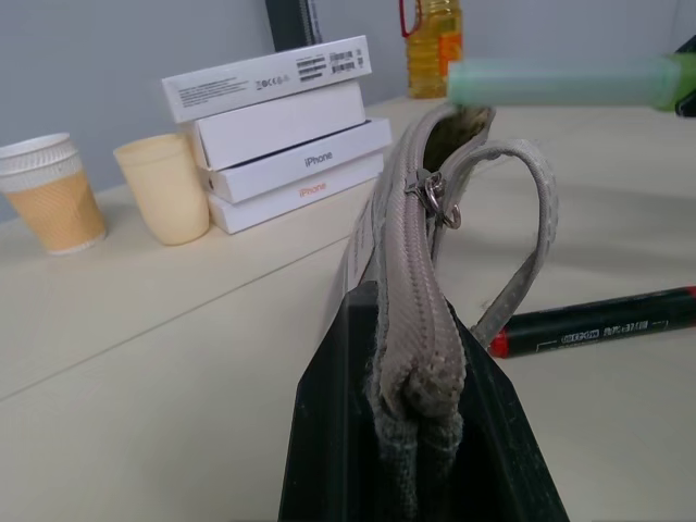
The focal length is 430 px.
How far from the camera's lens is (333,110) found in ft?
1.305

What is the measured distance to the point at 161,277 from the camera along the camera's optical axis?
0.323 m

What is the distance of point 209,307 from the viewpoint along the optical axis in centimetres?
27.5

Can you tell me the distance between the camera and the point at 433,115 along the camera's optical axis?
13.1cm

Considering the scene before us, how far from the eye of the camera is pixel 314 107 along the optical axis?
386mm

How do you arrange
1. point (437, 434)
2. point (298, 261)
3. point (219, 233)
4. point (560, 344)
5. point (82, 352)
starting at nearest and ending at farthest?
point (437, 434) → point (560, 344) → point (82, 352) → point (298, 261) → point (219, 233)

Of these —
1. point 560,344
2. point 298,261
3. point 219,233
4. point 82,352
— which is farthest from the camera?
point 219,233

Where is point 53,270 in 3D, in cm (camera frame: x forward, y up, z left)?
(36.5, -0.5, 25.2)

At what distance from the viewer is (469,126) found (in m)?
0.154

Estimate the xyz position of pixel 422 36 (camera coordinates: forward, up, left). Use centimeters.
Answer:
(69.7, 37.3, -12.2)

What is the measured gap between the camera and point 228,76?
34.0cm

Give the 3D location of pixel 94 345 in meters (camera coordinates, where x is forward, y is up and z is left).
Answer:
(0.258, -0.049, 0.154)

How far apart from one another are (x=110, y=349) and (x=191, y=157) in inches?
6.87

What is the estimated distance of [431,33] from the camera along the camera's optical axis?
69.0cm

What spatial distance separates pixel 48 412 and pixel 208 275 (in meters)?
0.130

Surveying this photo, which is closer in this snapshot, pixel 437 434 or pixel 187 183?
pixel 437 434

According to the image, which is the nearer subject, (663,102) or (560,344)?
(663,102)

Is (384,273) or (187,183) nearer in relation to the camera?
(384,273)

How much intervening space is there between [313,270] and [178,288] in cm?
9.8

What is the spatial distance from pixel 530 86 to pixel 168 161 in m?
0.281

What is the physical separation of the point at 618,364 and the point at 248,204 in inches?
11.40

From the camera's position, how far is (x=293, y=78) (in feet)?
1.204

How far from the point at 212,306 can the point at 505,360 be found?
0.586 feet
